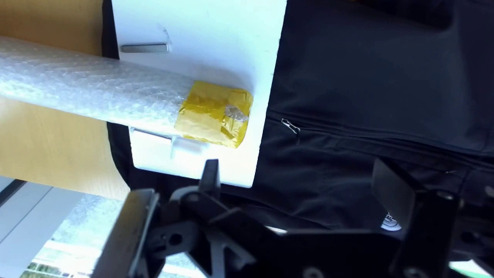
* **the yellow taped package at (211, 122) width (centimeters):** 8
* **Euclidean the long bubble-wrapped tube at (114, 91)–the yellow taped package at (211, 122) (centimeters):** 11
